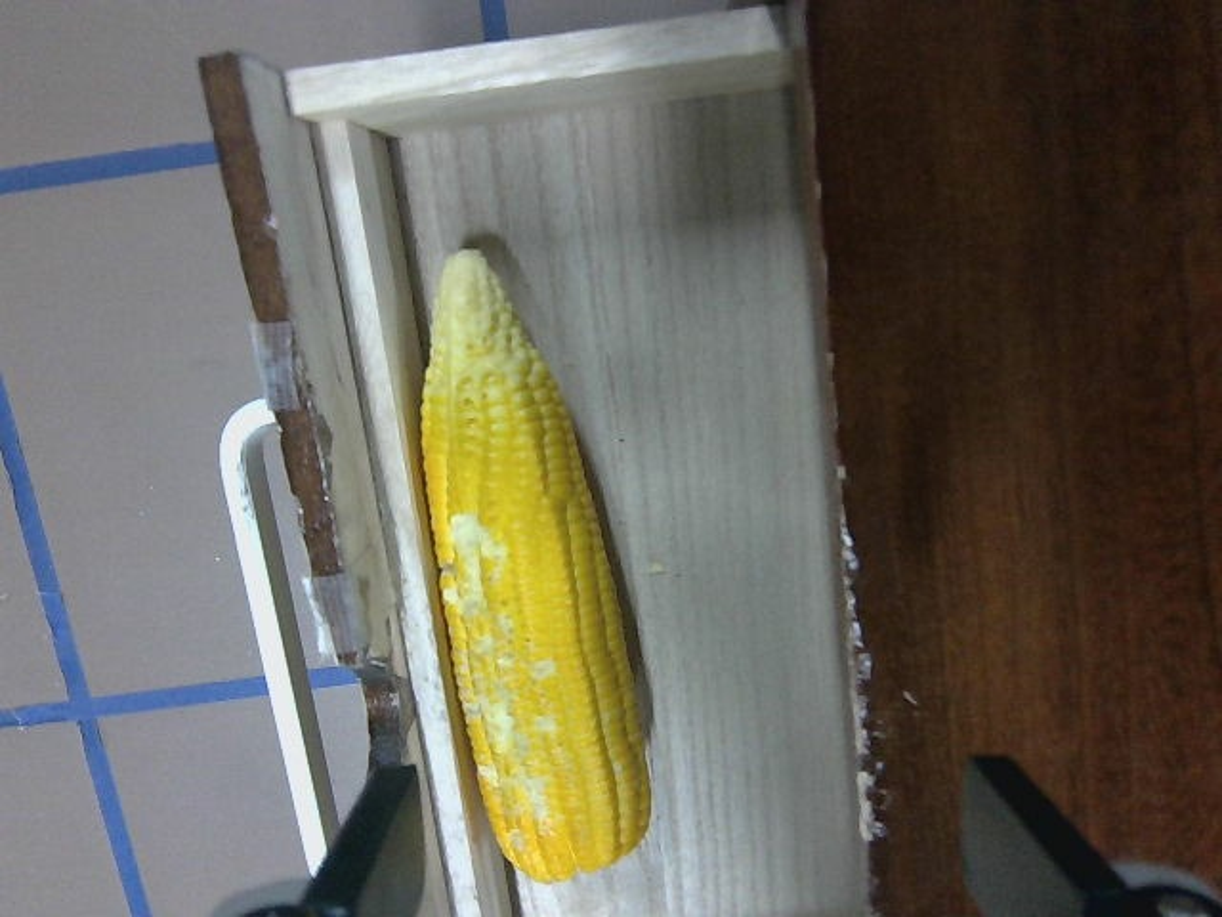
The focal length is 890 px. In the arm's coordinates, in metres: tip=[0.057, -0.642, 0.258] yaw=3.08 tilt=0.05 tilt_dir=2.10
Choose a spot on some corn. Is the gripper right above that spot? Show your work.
Corn: at (535, 650)
Spot straight below the gripper: (644, 565)
Gap right in the image ≈ -0.033 m
Gap up in the image ≈ -0.012 m
Image right, in the arm's axes = (cos(yaw), sin(yaw)) = (cos(3.08), sin(3.08)) = (-0.998, 0.062)
Image up, in the arm's axes = (-sin(yaw), cos(yaw)) = (-0.062, -0.998)
Move = gap right × image right + gap up × image up = -0.033 × (-0.998, 0.062) + (-0.012) × (-0.062, -0.998) = (0.034, 0.010) m
New position = tip + move = (0.057, -0.642) + (0.034, 0.010) = (0.091, -0.632) m
Length of the move = √(0.034² + 0.010²) = 0.035 m
Lined up (within 0.02 m)? 0.035 ≥ 0.02, so no
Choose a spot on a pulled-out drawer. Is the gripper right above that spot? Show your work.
Pulled-out drawer: at (726, 381)
Spot straight below the gripper: (644, 565)
Gap right in the image ≈ 0.028 m
Gap up in the image ≈ 0.063 m
Image right, in the arm's axes = (cos(yaw), sin(yaw)) = (cos(3.08), sin(3.08)) = (-0.998, 0.062)
Image up, in the arm's axes = (-sin(yaw), cos(yaw)) = (-0.062, -0.998)
Move = gap right × image right + gap up × image up = 0.028 × (-0.998, 0.062) + 0.063 × (-0.062, -0.998) = (-0.032, -0.061) m
New position = tip + move = (0.057, -0.642) + (-0.032, -0.061) = (0.025, -0.703) m
Length of the move = √((-0.032)² + (-0.061)²) = 0.069 m
Lined up (within 0.02 m)? 0.069 ≥ 0.02, so no
